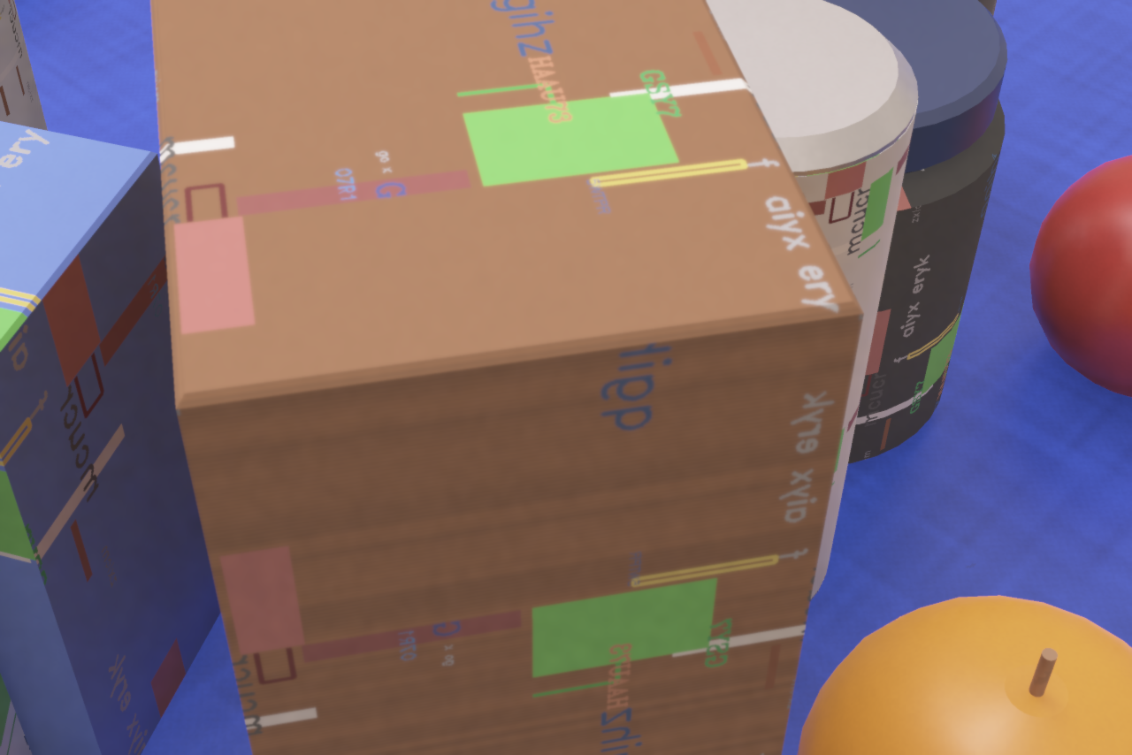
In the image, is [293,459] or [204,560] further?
[204,560]

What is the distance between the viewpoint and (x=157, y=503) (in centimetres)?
32.1

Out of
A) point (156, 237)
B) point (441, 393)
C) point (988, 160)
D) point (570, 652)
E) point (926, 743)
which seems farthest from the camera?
point (988, 160)

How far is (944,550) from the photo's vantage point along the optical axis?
1.249 ft

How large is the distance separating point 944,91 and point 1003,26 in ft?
0.73

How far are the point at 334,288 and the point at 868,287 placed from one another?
17.9cm

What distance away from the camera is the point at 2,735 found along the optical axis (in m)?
0.31

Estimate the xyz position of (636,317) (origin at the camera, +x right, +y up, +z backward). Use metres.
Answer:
(0.006, 0.005, -0.135)

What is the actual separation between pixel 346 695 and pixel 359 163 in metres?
0.05

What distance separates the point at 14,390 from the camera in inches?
10.25

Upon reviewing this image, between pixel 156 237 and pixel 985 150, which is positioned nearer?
pixel 156 237

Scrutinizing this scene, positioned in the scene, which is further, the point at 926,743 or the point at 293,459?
the point at 926,743

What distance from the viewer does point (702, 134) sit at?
153mm

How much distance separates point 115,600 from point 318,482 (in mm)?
189

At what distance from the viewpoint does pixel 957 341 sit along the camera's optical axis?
43.1 cm

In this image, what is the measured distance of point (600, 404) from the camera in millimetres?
138

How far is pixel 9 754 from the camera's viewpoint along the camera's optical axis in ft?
1.02

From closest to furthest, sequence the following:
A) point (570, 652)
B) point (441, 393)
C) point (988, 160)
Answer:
point (441, 393)
point (570, 652)
point (988, 160)

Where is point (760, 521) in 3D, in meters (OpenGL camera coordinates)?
(0.018, -0.013, -0.154)

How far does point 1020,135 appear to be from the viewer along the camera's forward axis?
0.50 meters

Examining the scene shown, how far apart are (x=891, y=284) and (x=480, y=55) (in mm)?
206

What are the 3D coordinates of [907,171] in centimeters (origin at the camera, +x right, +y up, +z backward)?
(6.9, 4.2, -33.5)
